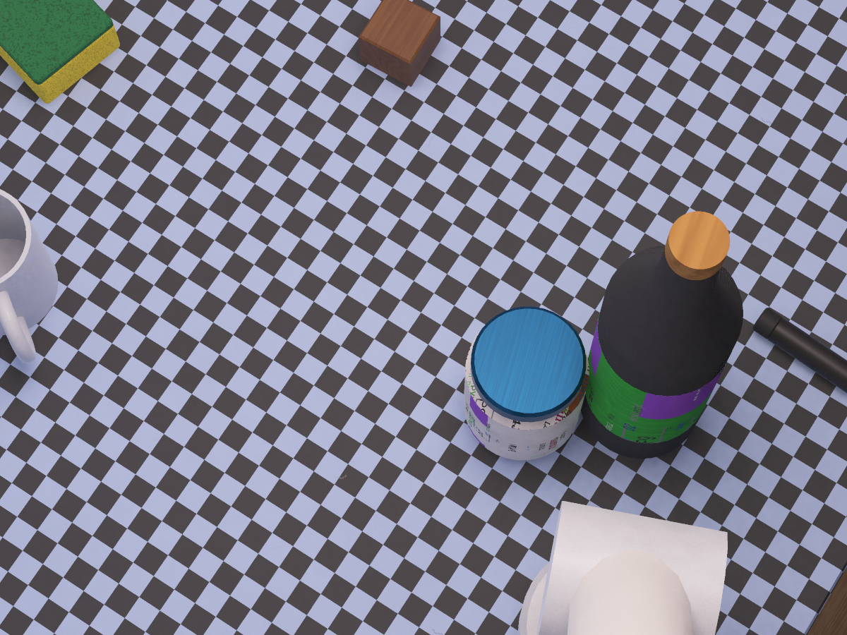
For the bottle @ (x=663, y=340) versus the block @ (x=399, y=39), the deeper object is the block.
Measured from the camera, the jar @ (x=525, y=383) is 1.18 m away.
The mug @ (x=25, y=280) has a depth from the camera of 1.24 m.
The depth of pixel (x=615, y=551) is 1.05 m.
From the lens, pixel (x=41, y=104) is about 1.35 m away.
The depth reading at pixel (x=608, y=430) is 1.24 m.
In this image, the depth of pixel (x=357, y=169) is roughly 1.33 m.
